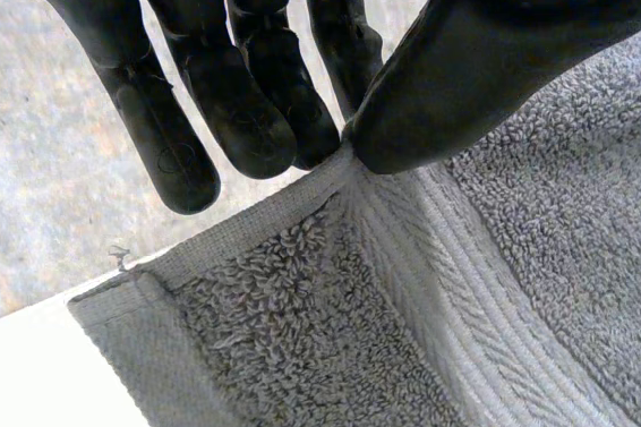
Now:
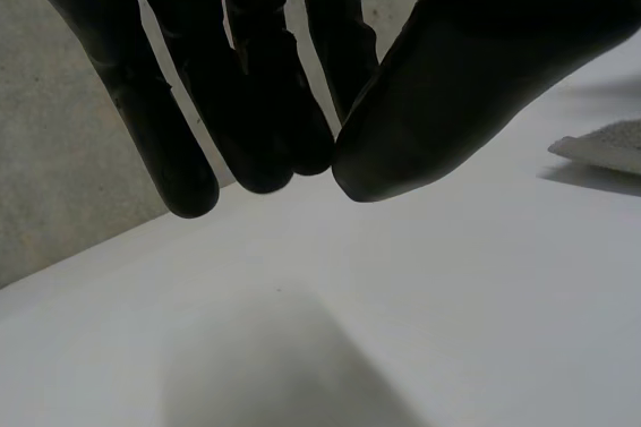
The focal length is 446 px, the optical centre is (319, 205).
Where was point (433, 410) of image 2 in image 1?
out of view
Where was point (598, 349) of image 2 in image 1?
out of view
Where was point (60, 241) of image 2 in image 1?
[40, 280]
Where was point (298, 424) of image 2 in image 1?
out of view
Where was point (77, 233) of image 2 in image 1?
[60, 271]
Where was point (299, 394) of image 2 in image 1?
out of view
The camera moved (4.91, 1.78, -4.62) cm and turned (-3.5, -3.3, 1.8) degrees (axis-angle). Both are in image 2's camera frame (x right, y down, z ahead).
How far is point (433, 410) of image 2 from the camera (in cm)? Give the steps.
In image 1: out of view, so can't triangulate
Estimated depth ≈ 17.8 cm
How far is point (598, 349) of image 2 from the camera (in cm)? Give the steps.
In image 1: out of view, so can't triangulate
Estimated depth ≈ 17.8 cm
